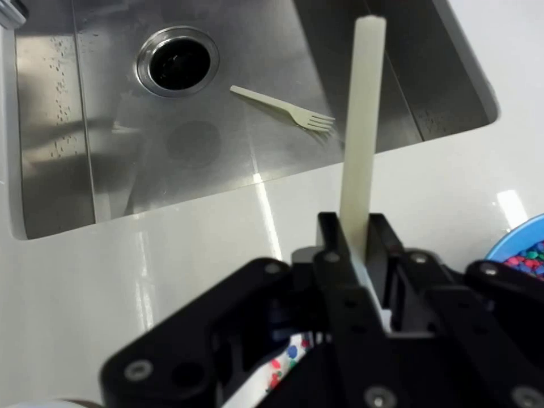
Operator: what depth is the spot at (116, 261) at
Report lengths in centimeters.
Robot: It's 32.2 cm away.
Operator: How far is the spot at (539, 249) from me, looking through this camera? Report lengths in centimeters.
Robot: About 26.8 cm.
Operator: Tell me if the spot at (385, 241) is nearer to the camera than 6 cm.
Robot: No.
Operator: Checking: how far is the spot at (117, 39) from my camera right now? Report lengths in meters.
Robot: It's roughly 0.608 m from the lens.
